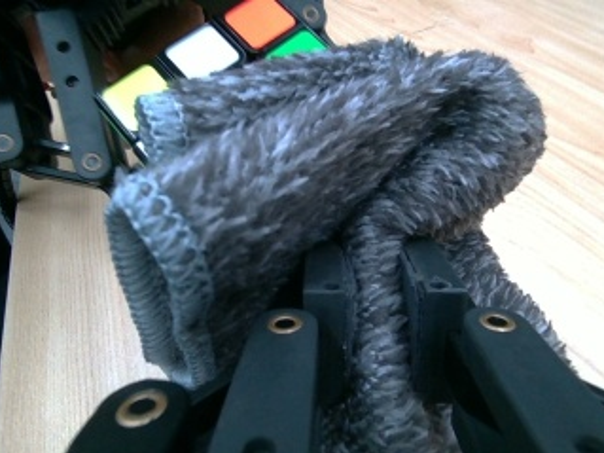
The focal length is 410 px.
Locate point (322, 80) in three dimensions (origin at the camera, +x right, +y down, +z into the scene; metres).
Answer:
(0.004, -0.030, 0.085)

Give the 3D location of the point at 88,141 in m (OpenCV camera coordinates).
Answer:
(-0.073, -0.029, 0.146)

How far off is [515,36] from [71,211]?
388 millimetres

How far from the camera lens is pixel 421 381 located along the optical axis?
7.7cm

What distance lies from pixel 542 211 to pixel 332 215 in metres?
0.187

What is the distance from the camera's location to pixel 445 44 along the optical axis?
36.5 centimetres

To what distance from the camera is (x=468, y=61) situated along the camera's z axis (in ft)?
0.288

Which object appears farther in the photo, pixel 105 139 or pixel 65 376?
pixel 65 376

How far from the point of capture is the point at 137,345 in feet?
0.665

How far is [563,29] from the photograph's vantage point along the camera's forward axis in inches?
14.13

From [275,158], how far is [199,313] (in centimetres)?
3.2

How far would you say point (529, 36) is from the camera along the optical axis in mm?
356

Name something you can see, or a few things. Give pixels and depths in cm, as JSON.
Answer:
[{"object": "cube", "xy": [214, 44], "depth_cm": 14.1}, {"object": "fluffy grey cloth", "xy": [309, 179], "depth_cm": 7.9}]

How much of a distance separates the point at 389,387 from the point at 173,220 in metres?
0.050

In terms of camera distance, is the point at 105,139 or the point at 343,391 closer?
the point at 343,391

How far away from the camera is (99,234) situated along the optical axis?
0.258m

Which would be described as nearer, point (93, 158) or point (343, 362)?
point (343, 362)

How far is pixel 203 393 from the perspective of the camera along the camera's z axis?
0.066m
